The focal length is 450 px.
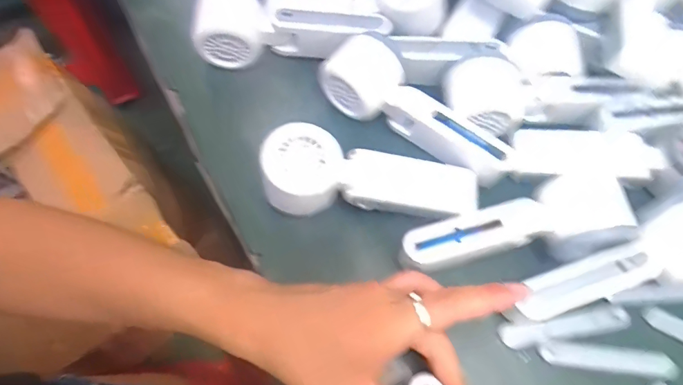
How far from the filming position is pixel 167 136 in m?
1.19

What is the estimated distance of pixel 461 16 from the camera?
41.3 cm

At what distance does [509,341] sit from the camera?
32.9 centimetres

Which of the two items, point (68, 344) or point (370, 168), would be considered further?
point (68, 344)

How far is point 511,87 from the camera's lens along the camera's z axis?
0.38 m

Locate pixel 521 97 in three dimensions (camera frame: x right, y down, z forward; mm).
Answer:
(150, -78, 377)

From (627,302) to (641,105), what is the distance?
0.518 feet

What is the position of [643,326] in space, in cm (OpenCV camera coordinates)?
(22.3, 9.8, 33.4)

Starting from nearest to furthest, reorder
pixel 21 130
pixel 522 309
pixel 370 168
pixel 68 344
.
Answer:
pixel 522 309
pixel 370 168
pixel 68 344
pixel 21 130

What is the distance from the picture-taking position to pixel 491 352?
330mm

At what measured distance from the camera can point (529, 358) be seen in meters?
0.33

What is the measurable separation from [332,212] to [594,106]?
9.18 inches

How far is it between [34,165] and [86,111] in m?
0.12

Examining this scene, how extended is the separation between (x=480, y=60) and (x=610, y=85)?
0.11 metres

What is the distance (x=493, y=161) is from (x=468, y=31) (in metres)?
0.14

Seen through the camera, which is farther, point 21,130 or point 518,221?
point 21,130

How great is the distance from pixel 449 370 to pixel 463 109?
0.685ft

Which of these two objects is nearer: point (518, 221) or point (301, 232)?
point (518, 221)

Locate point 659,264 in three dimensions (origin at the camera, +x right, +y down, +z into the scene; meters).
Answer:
(0.225, 0.051, 0.320)

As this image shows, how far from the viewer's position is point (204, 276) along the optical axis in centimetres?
30.0

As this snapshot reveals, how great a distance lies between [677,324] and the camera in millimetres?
338

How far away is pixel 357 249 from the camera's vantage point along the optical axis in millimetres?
369

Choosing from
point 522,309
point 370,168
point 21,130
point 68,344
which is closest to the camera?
point 522,309
